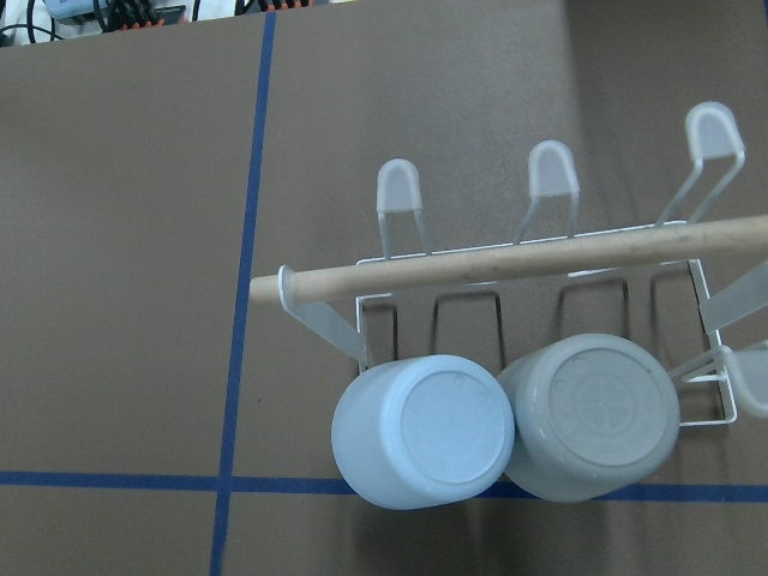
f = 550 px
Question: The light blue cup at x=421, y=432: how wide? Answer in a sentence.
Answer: The light blue cup at x=421, y=432 is approximately 5.7 centimetres in width.

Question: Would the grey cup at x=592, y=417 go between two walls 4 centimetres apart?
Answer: no

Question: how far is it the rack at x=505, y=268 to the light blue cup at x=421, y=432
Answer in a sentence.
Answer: The distance of the rack from the light blue cup at x=421, y=432 is about 7.2 centimetres.

